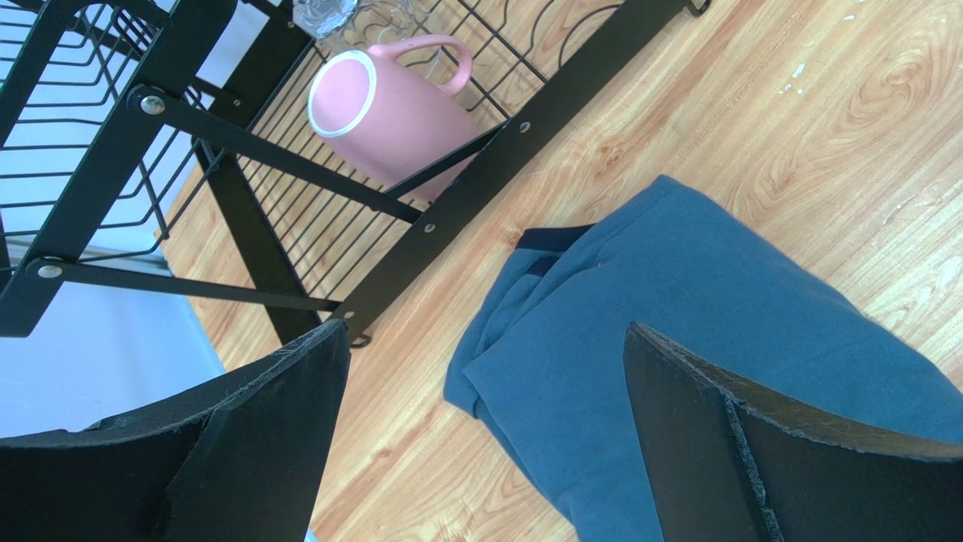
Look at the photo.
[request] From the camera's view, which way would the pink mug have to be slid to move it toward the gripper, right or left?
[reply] right
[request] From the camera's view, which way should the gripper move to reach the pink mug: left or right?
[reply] left
